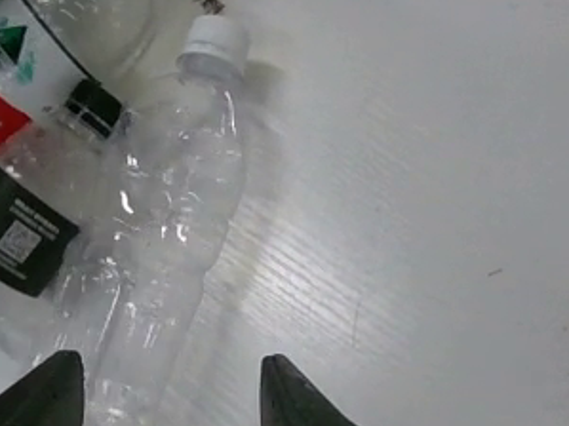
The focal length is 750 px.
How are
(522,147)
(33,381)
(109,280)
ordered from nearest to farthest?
(33,381)
(522,147)
(109,280)

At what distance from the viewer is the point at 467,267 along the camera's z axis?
333mm

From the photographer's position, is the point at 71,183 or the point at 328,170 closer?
the point at 328,170

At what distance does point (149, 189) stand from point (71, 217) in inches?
1.77

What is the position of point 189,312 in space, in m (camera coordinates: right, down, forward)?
(-0.046, 0.048, 0.355)

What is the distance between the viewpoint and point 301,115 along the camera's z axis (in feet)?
1.22

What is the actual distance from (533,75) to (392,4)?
75 mm

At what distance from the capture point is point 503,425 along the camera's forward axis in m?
0.31

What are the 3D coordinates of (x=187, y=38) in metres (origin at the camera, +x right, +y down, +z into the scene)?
(-0.049, -0.087, 0.378)

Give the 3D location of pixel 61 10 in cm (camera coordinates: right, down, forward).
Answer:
(-11.3, -10.2, 37.5)

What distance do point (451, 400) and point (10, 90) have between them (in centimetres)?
24.9

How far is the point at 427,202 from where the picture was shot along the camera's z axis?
1.133ft

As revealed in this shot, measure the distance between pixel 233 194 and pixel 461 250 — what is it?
11.0cm

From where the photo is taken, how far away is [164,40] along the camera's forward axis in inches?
15.86

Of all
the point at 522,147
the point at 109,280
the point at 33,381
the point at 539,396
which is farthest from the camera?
the point at 109,280

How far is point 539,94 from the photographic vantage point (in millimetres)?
348

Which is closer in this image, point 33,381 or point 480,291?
point 33,381

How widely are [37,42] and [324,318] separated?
19.3 centimetres

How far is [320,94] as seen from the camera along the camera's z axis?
37.3cm

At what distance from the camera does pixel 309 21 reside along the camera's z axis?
1.265ft

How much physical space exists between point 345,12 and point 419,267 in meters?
0.13

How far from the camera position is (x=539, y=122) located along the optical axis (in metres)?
0.34

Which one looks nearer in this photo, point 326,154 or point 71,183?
point 326,154
